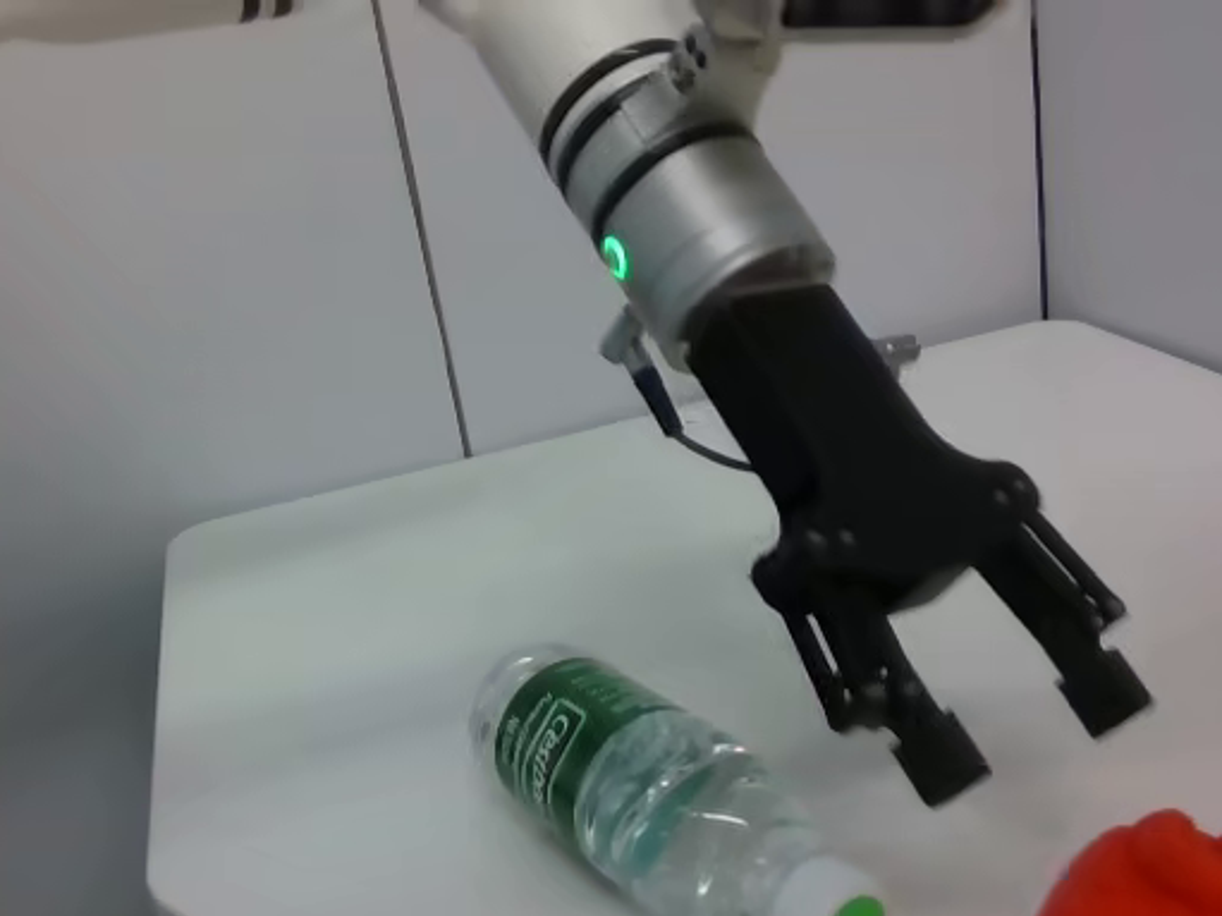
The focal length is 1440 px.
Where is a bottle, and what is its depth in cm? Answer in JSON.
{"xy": [644, 790], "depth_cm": 45.0}
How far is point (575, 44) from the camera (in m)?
0.453
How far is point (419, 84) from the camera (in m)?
0.836
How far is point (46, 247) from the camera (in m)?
0.829
